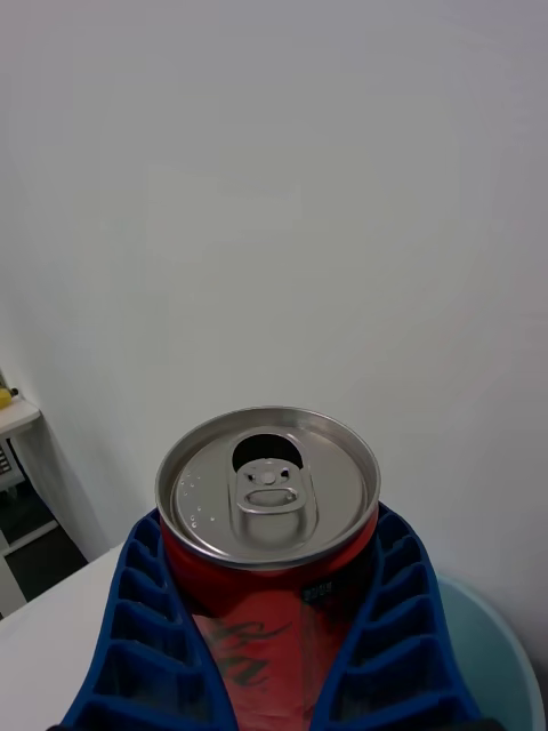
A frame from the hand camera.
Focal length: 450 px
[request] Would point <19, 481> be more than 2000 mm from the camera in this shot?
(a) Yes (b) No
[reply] (a) Yes
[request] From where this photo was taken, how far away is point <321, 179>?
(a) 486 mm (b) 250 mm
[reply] (b) 250 mm
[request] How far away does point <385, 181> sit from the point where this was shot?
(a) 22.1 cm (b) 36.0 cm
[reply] (a) 22.1 cm
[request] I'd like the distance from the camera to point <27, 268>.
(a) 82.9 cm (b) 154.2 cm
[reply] (a) 82.9 cm
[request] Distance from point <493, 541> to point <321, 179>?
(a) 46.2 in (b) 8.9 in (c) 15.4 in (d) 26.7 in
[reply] (b) 8.9 in
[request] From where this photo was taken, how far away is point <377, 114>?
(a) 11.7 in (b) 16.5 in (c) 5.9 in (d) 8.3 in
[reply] (d) 8.3 in
